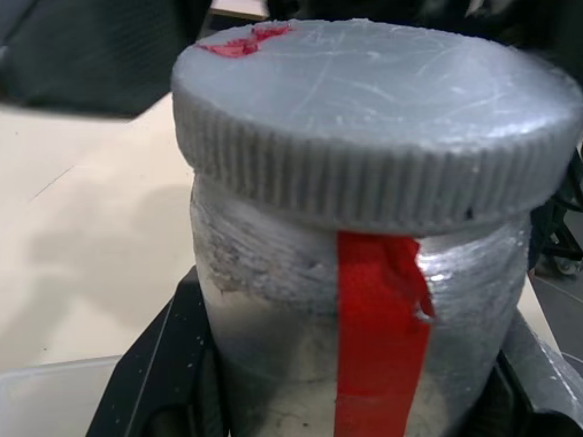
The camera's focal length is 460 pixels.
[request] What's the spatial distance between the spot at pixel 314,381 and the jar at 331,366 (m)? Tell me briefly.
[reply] About 0.003 m apart.
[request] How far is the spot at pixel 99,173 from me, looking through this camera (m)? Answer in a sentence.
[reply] It's about 0.397 m away.
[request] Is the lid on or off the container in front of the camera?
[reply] on
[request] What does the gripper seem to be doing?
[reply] It seems to be grasping or holding a lidded jar above a pale table.
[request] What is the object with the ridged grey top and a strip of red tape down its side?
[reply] a jar with a screw lid
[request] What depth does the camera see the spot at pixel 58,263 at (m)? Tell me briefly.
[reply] 0.294 m from the camera.
